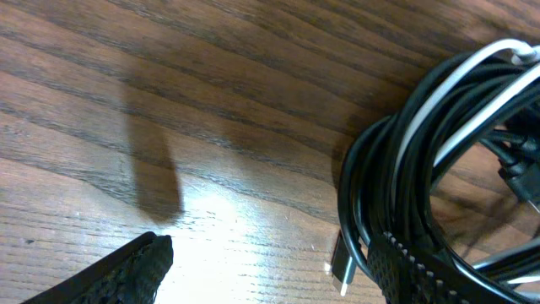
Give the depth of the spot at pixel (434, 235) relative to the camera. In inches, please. The depth is 3.9 in.
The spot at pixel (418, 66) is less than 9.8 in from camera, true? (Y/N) Y
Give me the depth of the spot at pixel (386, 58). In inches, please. Looks like 4.1 in.
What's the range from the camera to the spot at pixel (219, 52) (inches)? I'd estimate 3.7 in.
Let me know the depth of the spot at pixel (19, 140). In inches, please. I'd estimate 3.6 in.
